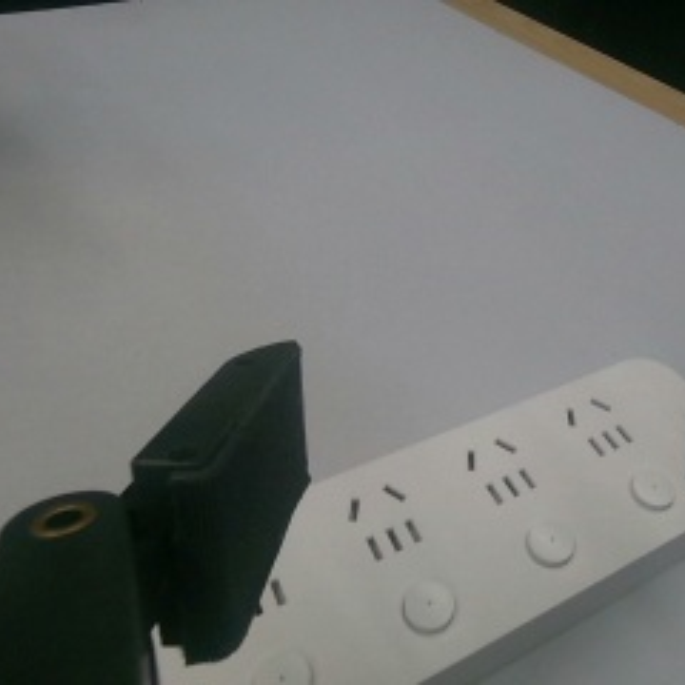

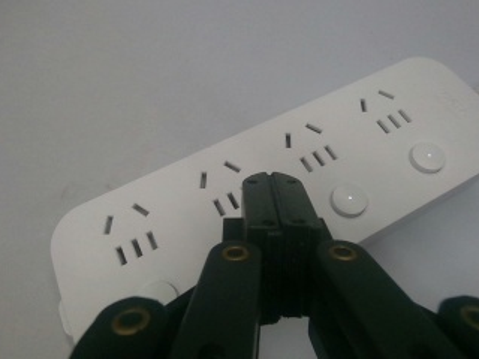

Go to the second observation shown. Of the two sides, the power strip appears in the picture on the left.
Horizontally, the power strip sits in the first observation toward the right.
